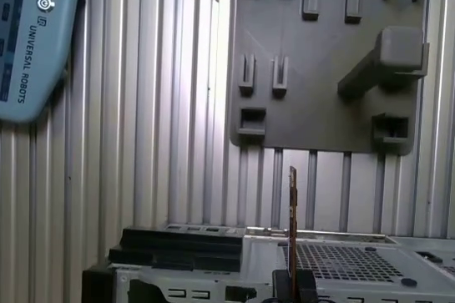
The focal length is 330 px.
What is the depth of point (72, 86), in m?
0.370
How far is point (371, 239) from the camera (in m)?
0.359
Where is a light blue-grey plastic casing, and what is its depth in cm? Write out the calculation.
Position in the image: (37, 72)
Edges: (17, 42), (67, 54)
Size in the image = √((67 − 17)² + (54 − 42)²) = 51 px
Physical size ≈ 4.9 cm
Depth = focal length × physical size / size in the image = 330 × 4.9 / 51 = 31.7 cm
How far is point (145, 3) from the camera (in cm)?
36.4
